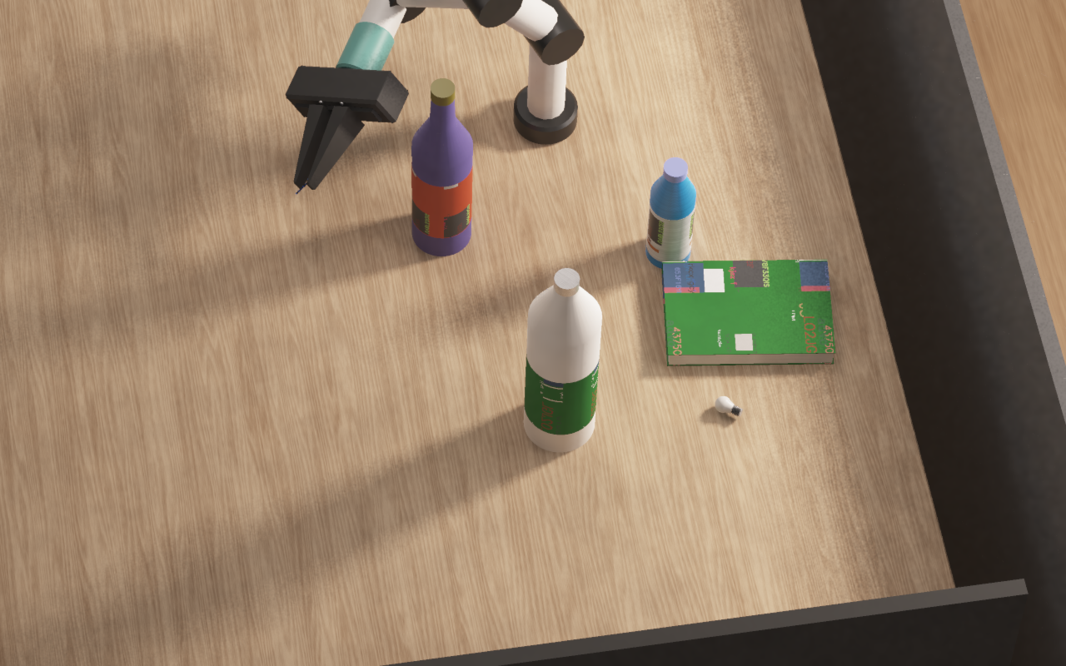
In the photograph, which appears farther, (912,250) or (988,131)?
(912,250)

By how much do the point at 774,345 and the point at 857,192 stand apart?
2.689ft

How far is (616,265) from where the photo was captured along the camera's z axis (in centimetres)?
498.5

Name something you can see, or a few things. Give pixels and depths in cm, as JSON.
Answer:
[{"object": "bottle", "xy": [441, 177], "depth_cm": 484.6}]

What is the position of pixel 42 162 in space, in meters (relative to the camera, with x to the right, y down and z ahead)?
(-0.631, -0.219, 5.054)

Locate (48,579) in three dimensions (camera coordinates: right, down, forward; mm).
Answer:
(-580, 296, 4708)

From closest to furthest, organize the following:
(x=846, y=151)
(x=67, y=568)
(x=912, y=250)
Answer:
(x=67, y=568)
(x=912, y=250)
(x=846, y=151)

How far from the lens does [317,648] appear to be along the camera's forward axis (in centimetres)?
466.5

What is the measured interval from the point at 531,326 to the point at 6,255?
74.5 centimetres

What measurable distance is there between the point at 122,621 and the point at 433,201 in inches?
25.95

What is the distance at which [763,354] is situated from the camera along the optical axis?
16.029 feet

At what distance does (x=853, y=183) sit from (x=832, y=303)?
2.467 ft

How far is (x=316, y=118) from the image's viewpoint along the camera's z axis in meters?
4.95

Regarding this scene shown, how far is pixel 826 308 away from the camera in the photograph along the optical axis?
16.160ft

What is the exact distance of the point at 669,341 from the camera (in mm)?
4892

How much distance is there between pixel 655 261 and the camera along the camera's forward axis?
16.335ft

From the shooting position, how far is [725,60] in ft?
16.98

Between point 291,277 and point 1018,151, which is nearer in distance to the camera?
point 291,277
